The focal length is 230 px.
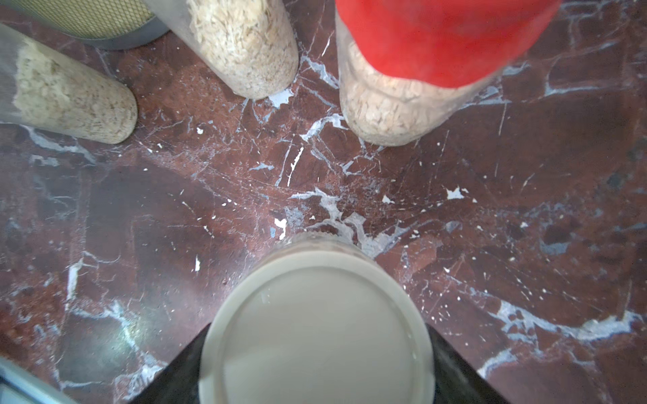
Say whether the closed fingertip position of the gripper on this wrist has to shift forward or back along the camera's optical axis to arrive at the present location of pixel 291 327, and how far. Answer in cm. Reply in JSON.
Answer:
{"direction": "back", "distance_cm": 1.7}

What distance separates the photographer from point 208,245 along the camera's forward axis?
0.677 feet

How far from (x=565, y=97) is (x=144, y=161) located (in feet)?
1.127

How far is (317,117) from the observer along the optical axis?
18.8cm

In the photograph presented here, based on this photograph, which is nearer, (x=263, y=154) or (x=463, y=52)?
(x=463, y=52)

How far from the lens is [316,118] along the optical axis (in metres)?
0.188

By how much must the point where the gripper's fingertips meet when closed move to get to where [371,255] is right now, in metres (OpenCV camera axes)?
(0.045, -0.011, 0.089)

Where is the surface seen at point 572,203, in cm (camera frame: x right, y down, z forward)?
(18.3, 0.0, 16.2)

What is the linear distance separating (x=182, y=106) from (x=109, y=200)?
114 mm

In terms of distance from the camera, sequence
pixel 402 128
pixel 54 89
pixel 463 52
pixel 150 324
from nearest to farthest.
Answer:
pixel 463 52 → pixel 402 128 → pixel 54 89 → pixel 150 324

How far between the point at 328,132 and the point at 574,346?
23.4 cm

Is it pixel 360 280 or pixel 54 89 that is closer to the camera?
pixel 360 280

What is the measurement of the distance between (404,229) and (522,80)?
13.0 cm

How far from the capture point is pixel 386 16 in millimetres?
62

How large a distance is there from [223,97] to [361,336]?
0.666 ft

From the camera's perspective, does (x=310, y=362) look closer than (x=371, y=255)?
Yes

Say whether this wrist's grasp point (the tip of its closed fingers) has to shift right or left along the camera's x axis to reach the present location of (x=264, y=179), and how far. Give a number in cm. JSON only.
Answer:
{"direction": "left", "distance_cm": 4.5}

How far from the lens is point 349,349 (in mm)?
78

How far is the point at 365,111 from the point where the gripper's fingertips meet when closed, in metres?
0.109

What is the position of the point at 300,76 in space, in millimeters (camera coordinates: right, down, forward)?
(-12, -98, 189)

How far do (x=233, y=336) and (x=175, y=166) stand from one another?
0.181 metres

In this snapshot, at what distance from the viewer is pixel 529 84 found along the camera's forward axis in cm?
16.4

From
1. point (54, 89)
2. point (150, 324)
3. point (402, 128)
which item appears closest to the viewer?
point (402, 128)

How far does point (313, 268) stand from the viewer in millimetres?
78

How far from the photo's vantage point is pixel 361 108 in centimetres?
13.0

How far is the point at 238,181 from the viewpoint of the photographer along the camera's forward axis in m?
0.200

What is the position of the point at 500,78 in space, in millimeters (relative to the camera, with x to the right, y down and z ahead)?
(136, -86, 166)
